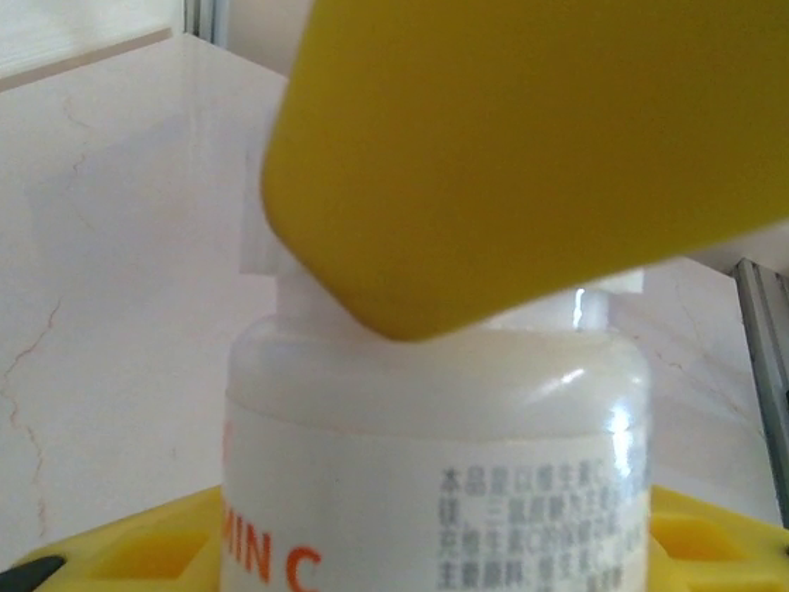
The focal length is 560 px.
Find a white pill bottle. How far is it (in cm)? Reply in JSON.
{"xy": [454, 478], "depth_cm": 4.8}
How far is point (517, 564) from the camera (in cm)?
4.8
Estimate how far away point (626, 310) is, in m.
0.51
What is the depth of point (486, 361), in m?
0.05
